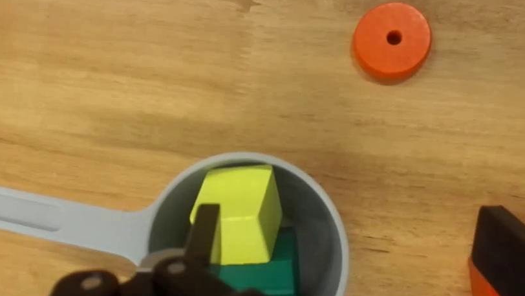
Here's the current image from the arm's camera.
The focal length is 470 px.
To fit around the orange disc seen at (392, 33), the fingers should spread 38 mm.
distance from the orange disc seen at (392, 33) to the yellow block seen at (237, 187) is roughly 113 mm
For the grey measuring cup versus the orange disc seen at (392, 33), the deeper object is the orange disc.
